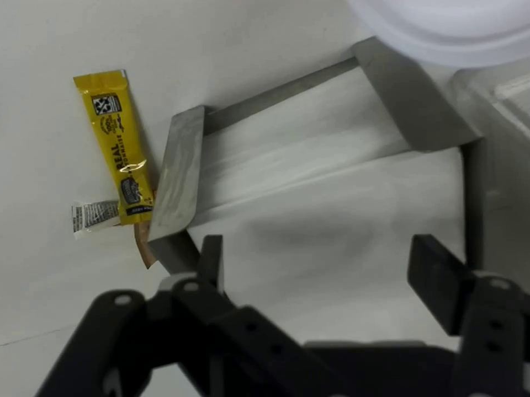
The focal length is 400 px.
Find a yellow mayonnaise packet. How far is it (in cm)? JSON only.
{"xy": [102, 87], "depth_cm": 24.0}
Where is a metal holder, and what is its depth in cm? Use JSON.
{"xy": [433, 128], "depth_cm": 16.1}
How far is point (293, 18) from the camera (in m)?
0.222
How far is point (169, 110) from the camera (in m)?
0.255
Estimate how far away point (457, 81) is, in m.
0.245
